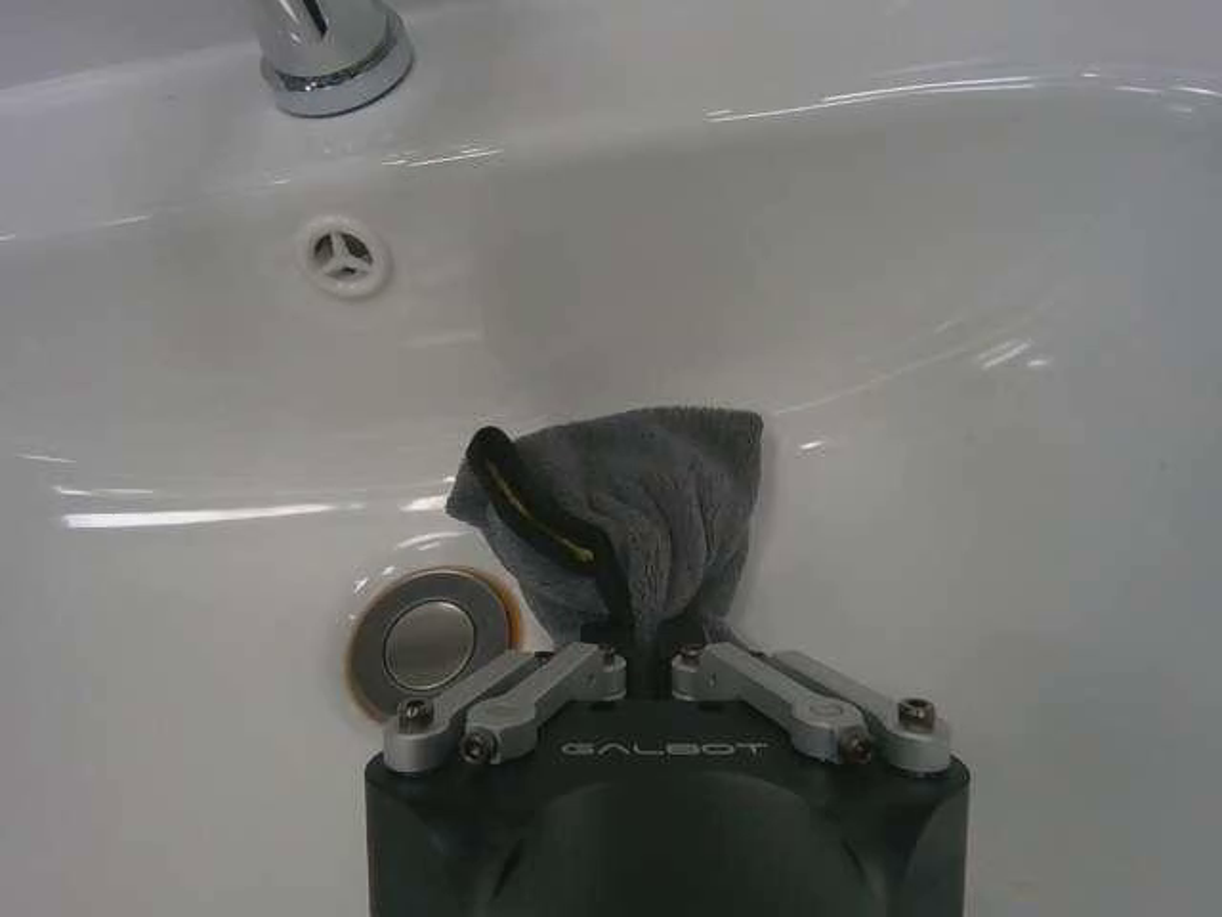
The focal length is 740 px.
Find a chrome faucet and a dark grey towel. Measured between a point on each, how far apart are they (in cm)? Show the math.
Chrome faucet: at (337, 56), depth ≈ 22.7 cm
Dark grey towel: at (663, 478), depth ≈ 19.8 cm
Gap across the image ≈ 16.4 cm
Depth gap = 22.7 − 19.8 = 2.9 cm
Distance = √(gap across the image² + depth gap²) = √(16.4² + 2.9²) = 16.7 cm
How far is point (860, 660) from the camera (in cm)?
22.9
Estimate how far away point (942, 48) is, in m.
0.21
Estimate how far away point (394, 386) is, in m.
0.26
